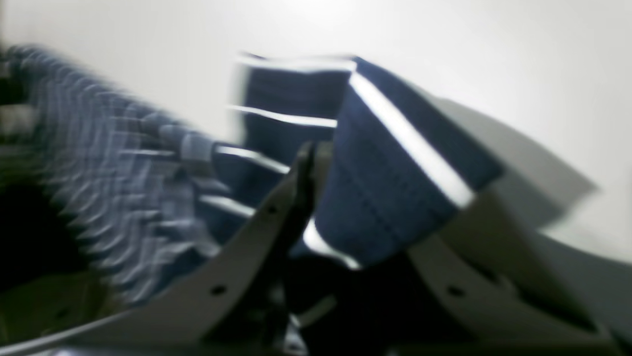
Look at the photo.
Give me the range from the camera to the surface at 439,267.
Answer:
Maybe 65 millimeters.
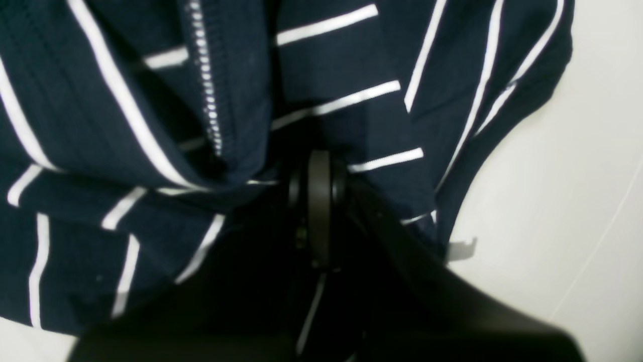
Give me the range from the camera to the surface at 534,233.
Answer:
Maybe 170 millimeters.
